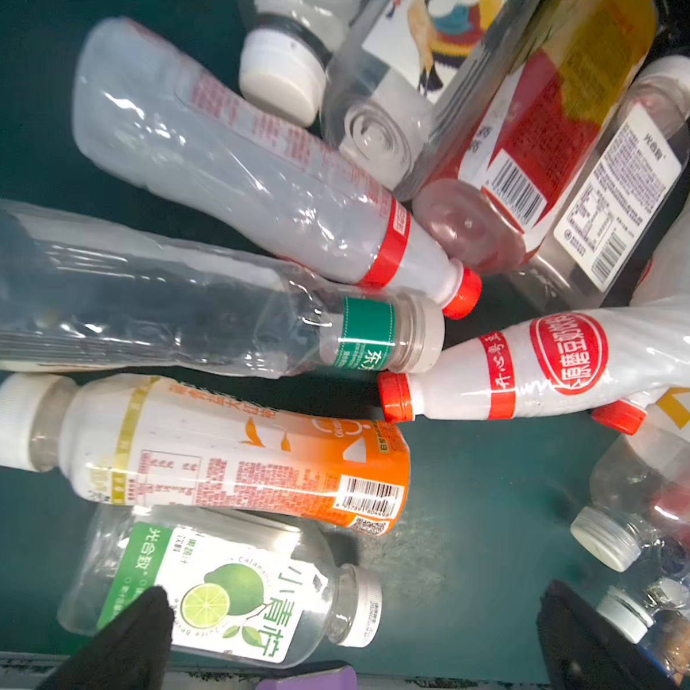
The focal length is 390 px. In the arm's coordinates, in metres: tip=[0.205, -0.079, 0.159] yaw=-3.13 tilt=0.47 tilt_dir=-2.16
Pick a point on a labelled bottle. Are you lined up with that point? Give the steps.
Labelled bottle: at (163, 125)
Going straight down, the gripper lands at: (295, 468)
Error right in the picture ≈ -0.049 m
Error up in the picture ≈ 0.133 m
Picture right, in the arm's axes = (cos(yaw), sin(yaw)) = (cos(-3.13), sin(-3.13)) = (-1.000, -0.012)
Picture up, in the arm's axes = (-sin(yaw), cos(yaw)) = (0.012, -1.000)
Move = error right · picture right + error up · picture up = -0.049 · (-1.000, -0.012) + 0.133 · (0.012, -1.000) = (0.051, -0.132) m
Goal = tip + move = (0.205, -0.079) + (0.051, -0.132) = (0.256, -0.211) m
Distance to move = √(0.051² + (-0.132)²) = 0.142 m
Lined up (within 0.02 m)? 0.142 ≥ 0.02, so no
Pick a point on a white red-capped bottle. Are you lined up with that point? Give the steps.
White red-capped bottle: at (565, 363)
Going straight down, the gripper lands at: (295, 468)
Error right in the picture ≈ 0.145 m
Error up in the picture ≈ 0.044 m
Picture right, in the arm's axes = (cos(yaw), sin(yaw)) = (cos(-3.13), sin(-3.13)) = (-1.000, -0.012)
Picture up, in the arm's axes = (-sin(yaw), cos(yaw)) = (0.012, -1.000)
Move = error right · picture right + error up · picture up = 0.145 · (-1.000, -0.012) + 0.044 · (0.012, -1.000) = (-0.144, -0.046) m
Goal = tip + move = (0.205, -0.079) + (-0.144, -0.046) = (0.061, -0.125) m
Distance to move = √((-0.144)² + (-0.046)²) = 0.151 m
Lined up (within 0.02 m)? 0.151 ≥ 0.02, so no
